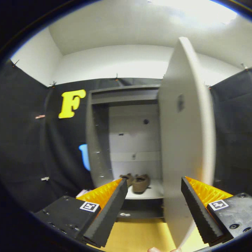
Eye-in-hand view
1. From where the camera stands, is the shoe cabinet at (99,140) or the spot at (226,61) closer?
The shoe cabinet at (99,140) is closer to the camera.
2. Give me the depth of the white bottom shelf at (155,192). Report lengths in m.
Roughly 0.501 metres.
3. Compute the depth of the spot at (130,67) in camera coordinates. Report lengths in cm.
Depth: 112.8 centimetres.
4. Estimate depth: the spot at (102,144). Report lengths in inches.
25.3 inches from the camera.
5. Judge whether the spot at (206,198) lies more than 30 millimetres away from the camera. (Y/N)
Y
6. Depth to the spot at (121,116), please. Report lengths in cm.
It's roughly 79.5 centimetres from the lens.
